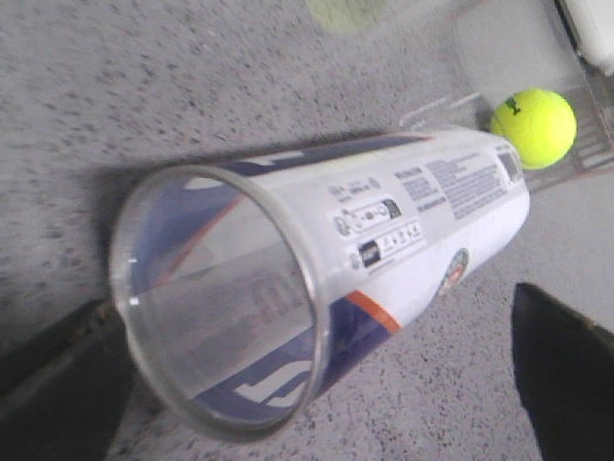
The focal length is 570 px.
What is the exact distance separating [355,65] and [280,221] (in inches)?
8.79

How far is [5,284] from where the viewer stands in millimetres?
156

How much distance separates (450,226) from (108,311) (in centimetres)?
13.6

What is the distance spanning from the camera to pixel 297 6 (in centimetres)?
30.9

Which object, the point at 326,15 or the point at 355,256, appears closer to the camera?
the point at 355,256

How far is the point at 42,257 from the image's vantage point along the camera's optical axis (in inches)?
6.51

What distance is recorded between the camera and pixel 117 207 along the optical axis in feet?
0.617

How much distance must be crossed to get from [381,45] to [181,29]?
178 mm

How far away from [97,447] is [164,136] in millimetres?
140

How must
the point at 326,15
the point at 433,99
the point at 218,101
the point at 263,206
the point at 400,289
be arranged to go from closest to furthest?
1. the point at 263,206
2. the point at 400,289
3. the point at 218,101
4. the point at 326,15
5. the point at 433,99

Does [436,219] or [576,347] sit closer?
[576,347]

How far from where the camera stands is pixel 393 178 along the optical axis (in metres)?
0.189

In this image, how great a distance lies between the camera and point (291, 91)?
0.281 m

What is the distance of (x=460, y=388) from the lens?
31.9cm

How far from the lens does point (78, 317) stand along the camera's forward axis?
0.306 ft

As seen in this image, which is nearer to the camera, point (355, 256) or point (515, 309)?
point (515, 309)

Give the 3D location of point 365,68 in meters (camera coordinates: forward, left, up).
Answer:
(0.347, -0.036, 0.100)

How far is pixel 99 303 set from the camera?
0.100 m

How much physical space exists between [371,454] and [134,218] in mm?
143

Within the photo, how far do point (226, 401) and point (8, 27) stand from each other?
5.33 inches

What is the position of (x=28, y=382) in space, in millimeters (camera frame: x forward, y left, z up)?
(76, 36, -19)

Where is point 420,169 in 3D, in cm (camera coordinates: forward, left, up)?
(20.6, -4.1, 2.2)

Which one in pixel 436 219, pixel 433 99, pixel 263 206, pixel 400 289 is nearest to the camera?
pixel 263 206
